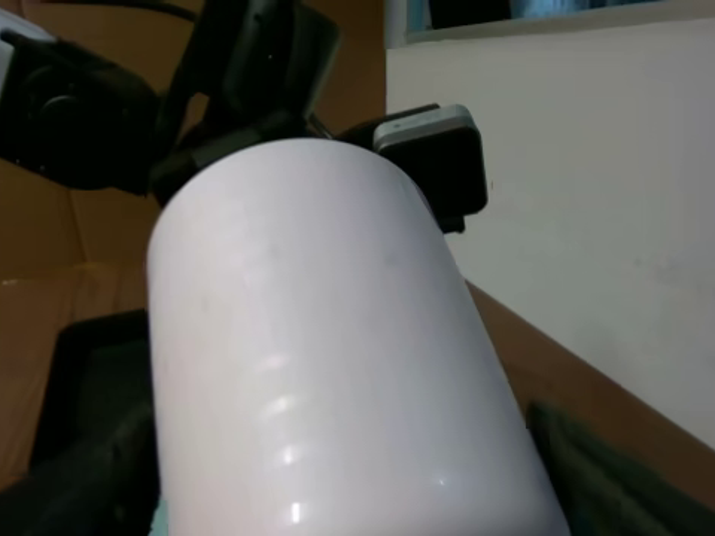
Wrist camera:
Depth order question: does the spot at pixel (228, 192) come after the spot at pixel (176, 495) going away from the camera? yes
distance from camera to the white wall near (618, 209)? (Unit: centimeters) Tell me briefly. It's 49.9 cm away.
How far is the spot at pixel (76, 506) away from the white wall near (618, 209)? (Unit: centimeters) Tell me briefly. Best guess: 53.8 cm.
